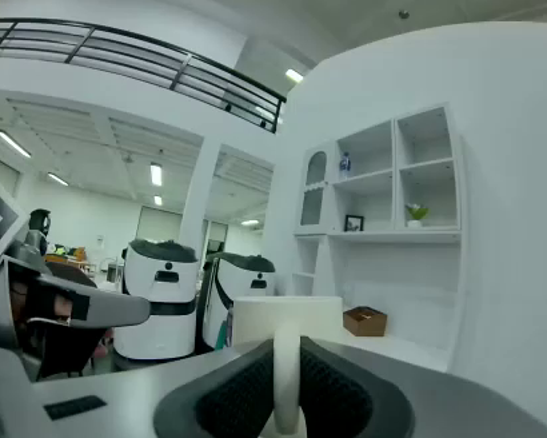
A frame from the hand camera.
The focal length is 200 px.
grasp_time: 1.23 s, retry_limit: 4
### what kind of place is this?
Indoor lab or office with white walls

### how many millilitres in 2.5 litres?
2500 ml

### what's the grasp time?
The grasp time is 1.23 s.

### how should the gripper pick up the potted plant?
Grip it gently by the pot, keep it upright and avoid squeezing the leaves.

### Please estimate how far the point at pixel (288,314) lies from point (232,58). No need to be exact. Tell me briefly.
Estimated: 4.0 m.

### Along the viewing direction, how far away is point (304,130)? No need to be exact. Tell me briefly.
Estimated at 2.2 m.

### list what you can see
A white shelf unit with a bottle, a framed picture, a potted plant and a brown box, plus white robot-like machines, a black railing and ceiling lights.

